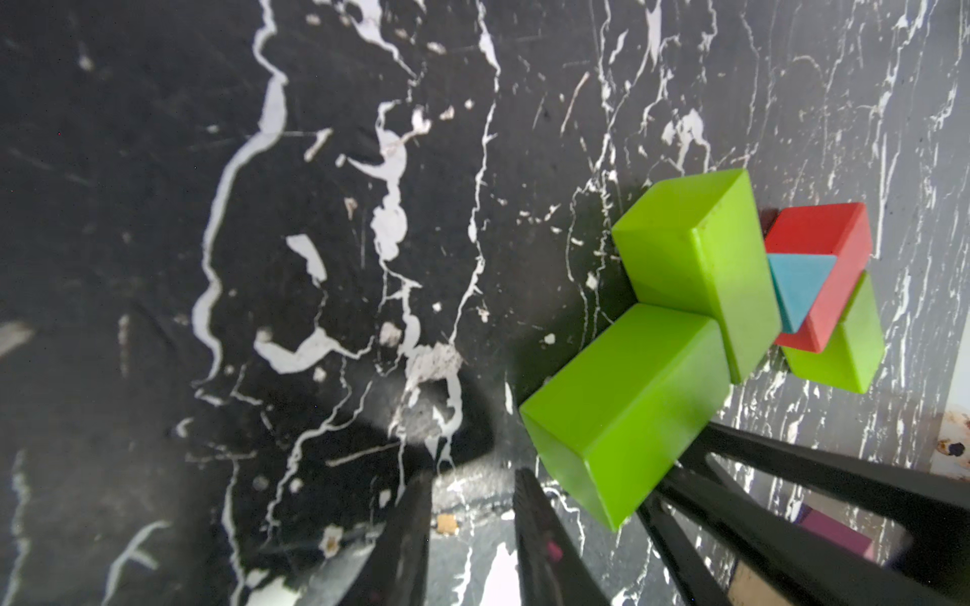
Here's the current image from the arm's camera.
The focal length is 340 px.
the teal triangle near (799, 272) above/below tool axis (wrist cam) (cm; use signs: + is down): -4.1
TCP correction for the green block near (688, 241) (cm; positive means left and down): -5.9, -5.9
fingertip-to-teal triangle near (799, 272) lateral offset (cm; use signs: + is left): -11.7
the red block near (810, 230) left/right from fingers (cm; positive means left): -14.9
fingertip distance (the green bar near (843, 367)) (cm): 18.6
